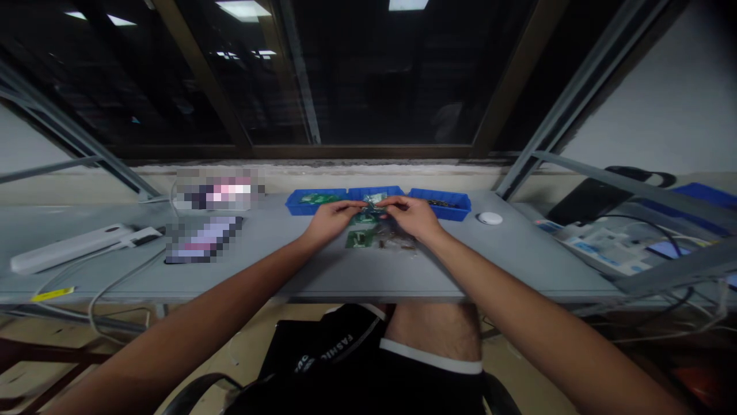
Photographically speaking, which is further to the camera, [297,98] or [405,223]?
[297,98]

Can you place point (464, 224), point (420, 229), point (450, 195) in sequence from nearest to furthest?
point (420, 229) < point (464, 224) < point (450, 195)

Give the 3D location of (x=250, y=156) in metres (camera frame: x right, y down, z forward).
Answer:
(-0.375, -0.223, 0.581)

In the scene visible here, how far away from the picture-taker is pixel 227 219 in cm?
43.0

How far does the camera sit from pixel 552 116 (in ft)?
1.337

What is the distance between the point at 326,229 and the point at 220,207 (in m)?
0.370

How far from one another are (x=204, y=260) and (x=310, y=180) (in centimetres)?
38.1

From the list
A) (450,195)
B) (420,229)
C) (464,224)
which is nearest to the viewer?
(420,229)

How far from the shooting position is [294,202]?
466mm

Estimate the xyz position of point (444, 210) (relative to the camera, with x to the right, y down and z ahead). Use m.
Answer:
(0.183, 0.005, 0.433)

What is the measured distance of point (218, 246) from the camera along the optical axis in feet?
1.367

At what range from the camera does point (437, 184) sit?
605 millimetres

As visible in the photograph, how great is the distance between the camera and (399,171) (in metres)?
0.580

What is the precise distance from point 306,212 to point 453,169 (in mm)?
478

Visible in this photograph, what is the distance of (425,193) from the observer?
0.508 m

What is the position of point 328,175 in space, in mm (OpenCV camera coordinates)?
(-127, -143, 591)

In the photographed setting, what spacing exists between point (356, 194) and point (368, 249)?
0.227 meters

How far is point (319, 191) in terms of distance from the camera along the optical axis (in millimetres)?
519

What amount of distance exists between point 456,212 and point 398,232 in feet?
0.505

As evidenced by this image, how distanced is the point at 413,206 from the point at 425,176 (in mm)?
301

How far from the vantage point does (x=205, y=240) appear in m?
0.392

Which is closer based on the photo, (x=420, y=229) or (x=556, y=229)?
(x=420, y=229)
